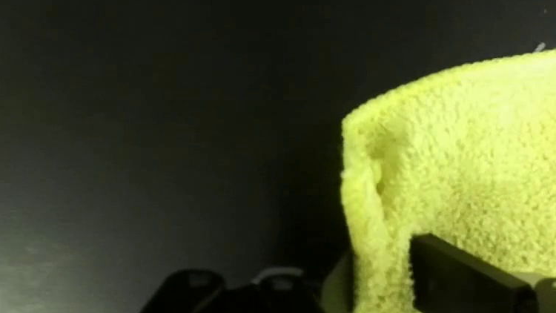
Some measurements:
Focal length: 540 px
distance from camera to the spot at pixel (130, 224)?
approximately 168mm
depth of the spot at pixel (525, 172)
approximately 159mm
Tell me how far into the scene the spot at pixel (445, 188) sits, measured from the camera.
approximately 158mm
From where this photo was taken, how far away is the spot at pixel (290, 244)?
approximately 165mm
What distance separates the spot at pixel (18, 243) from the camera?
approximately 170mm
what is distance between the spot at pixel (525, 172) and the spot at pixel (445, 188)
approximately 25mm
